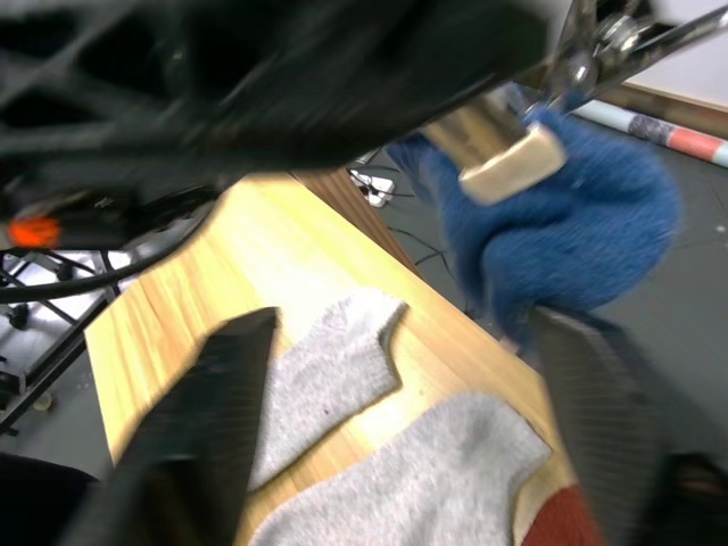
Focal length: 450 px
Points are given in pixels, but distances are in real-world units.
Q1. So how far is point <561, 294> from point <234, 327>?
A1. about 7.3 cm

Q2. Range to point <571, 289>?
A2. about 10.0 cm

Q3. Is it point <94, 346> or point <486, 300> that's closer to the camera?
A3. point <486, 300>

